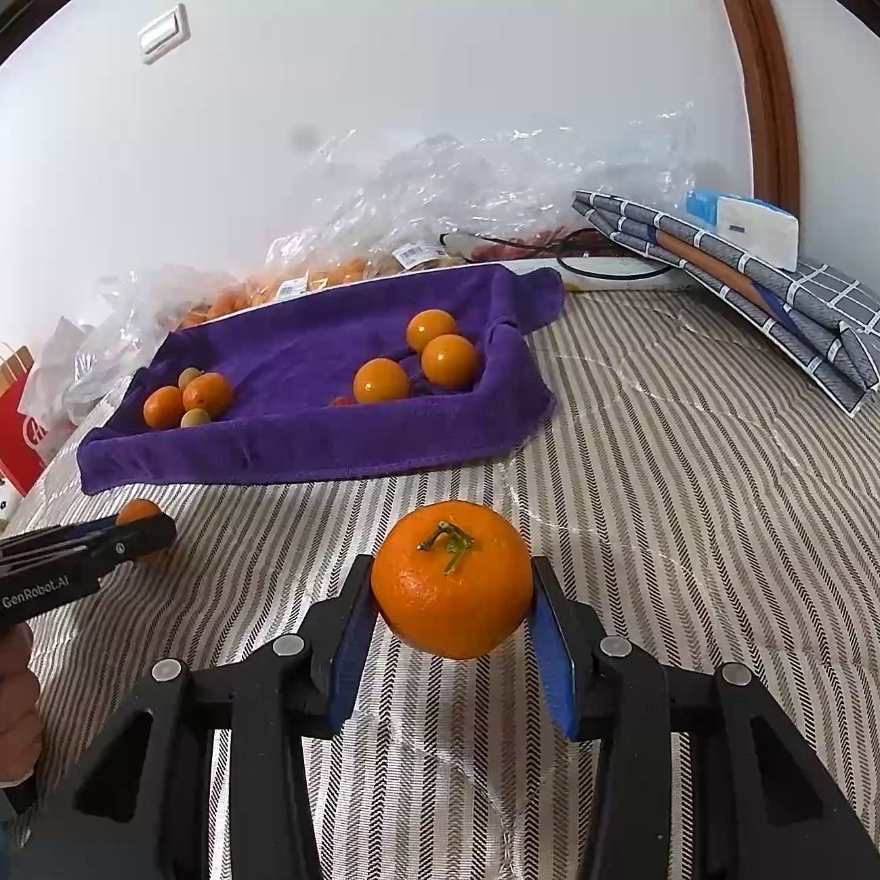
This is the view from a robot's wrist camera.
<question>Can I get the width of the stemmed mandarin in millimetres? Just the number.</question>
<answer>41</answer>
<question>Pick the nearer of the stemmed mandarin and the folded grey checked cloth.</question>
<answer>stemmed mandarin</answer>
